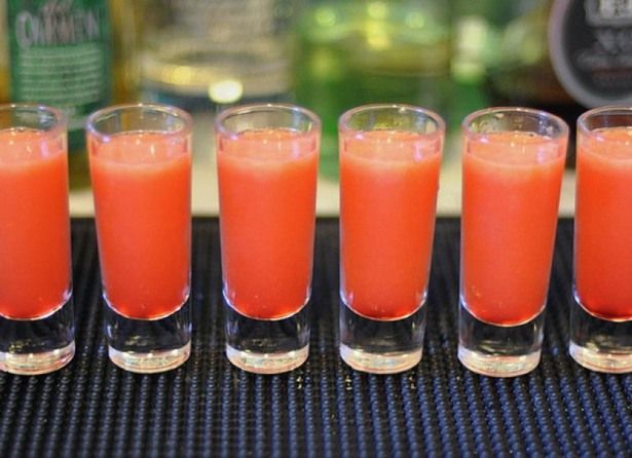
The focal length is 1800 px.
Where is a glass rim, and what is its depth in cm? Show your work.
Position in the image: (391, 106)
Opposite edges: (340, 115), (442, 118)
Size in the image = √((442 - 340)² + (118 - 115)²) = 102 px
Actual size ≈ 3.9 cm
Depth = focal length × actual size / size in the image = 1800 × 3.9 / 102 = 68.8 cm
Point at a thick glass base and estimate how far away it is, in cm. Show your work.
Position in the image: (381, 341)
Opposite edges: (340, 339), (422, 344)
Size in the image = √((422 - 340)² + (344 - 339)²) = 82 px
Actual size ≈ 3.3 cm
Depth = focal length × actual size / size in the image = 1800 × 3.3 / 82 = 72.4 cm
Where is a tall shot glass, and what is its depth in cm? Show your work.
Position in the image: (385, 232)
Opposite edges: (379, 372), (392, 105)
Size in the image = √((392 - 379)² + (372 - 105)²) = 267 px
Actual size ≈ 10.4 cm
Depth = focal length × actual size / size in the image = 1800 × 10.4 / 267 = 70.1 cm
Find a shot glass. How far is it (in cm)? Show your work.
Position in the image: (508, 235)
Opposite edges: (497, 375), (516, 108)
Size in the image = √((516 - 497)² + (375 - 108)²) = 268 px
Actual size ≈ 10.4 cm
Depth = focal length × actual size / size in the image = 1800 × 10.4 / 268 = 69.9 cm
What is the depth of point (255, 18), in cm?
85.8
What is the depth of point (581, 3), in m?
0.843
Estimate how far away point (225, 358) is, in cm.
72.1
